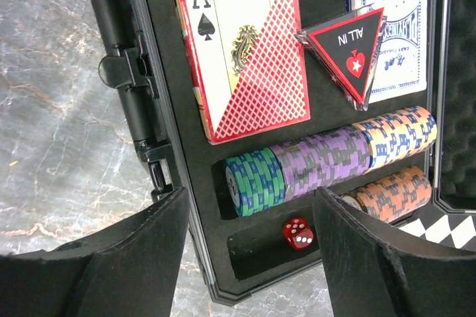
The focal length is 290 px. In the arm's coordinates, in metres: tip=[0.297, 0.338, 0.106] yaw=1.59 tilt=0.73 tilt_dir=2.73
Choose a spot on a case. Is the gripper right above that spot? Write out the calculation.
Case: pixel (248, 257)
Spot straight below the gripper: (240, 181)
Offset right in the image ≈ 0.017 m
Offset up in the image ≈ -0.075 m
Image right, in the arm's axes = (cos(yaw), sin(yaw)) = (cos(1.59), sin(1.59)) = (-0.019, 1.000)
Image up, in the arm's axes = (-sin(yaw), cos(yaw)) = (-1.000, -0.019)
Move = offset right × image right + offset up × image up = 0.017 × (-0.019, 1.000) + (-0.075) × (-1.000, -0.019) = (0.075, 0.018) m
Target = tip + move = (0.297, 0.338) + (0.075, 0.018) = (0.372, 0.356) m
Distance to move = √(0.075² + 0.018²) = 0.077 m
Lined up (within 0.02 m)? 0.077 ≥ 0.02, so no
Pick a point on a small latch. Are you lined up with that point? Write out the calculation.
Small latch: pixel (133, 62)
Spot straight below the gripper: (240, 181)
Offset right in the image ≈ -0.052 m
Offset up in the image ≈ 0.066 m
Image right, in the arm's axes = (cos(yaw), sin(yaw)) = (cos(1.59), sin(1.59)) = (-0.019, 1.000)
Image up, in the arm's axes = (-sin(yaw), cos(yaw)) = (-1.000, -0.019)
Move = offset right × image right + offset up × image up = -0.052 × (-0.019, 1.000) + 0.066 × (-1.000, -0.019) = (-0.065, -0.053) m
Target = tip + move = (0.297, 0.338) + (-0.065, -0.053) = (0.232, 0.285) m
Distance to move = √((-0.065)² + (-0.053)²) = 0.084 m
Lined up (within 0.02 m)? 0.084 ≥ 0.02, so no
